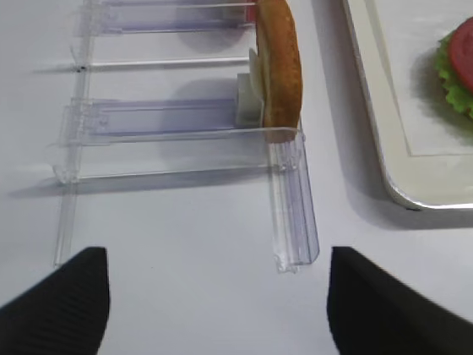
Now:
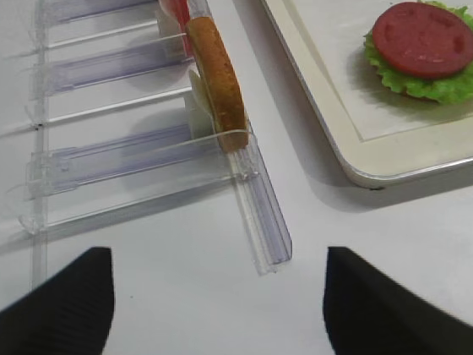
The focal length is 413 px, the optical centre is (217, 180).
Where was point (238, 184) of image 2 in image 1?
[274, 174]
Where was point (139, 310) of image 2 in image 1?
[157, 282]
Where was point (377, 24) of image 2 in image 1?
[458, 32]
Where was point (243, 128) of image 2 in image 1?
[294, 126]
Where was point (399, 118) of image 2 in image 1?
[453, 139]
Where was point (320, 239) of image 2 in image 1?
hidden
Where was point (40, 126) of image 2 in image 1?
[82, 69]
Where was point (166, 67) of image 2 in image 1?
[222, 28]
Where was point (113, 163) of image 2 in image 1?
[152, 125]
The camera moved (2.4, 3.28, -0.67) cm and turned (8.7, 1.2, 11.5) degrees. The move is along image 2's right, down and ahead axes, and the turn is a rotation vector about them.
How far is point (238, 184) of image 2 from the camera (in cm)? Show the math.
Same point in image 1: (274, 174)
Lens distortion: small
With the camera's turn undone = (274, 174) rotated by (-8.7, -1.2, -11.5) degrees = (270, 226)
Disparity in y = 226 - 184 = 42 px
Pixels from centre = 226 - 180 = 46 px
Depth = (focal length * move down - pixels from centre * move ahead) / disparity = (413 * 3.28 - 46 * (-0.67)) / 42 = (1354.64 - (-30.82)) / 42 = 1385.46 / 42 = 33.0 cm
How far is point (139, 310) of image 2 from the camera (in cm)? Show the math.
Same point in image 1: (157, 282)
Lens distortion: small
With the camera's turn undone = (157, 282) rotated by (-8.7, -1.2, -11.5) degrees = (174, 363)
Disparity in y = 363 - 310 = 53 px
Pixels from centre = 363 - 180 = 183 px
Depth = (focal length * move down - pixels from centre * move ahead) / disparity = (413 * 3.28 - 183 * (-0.67)) / 53 = (1354.64 - (-122.61)) / 53 = 1477.25 / 53 = 27.9 cm
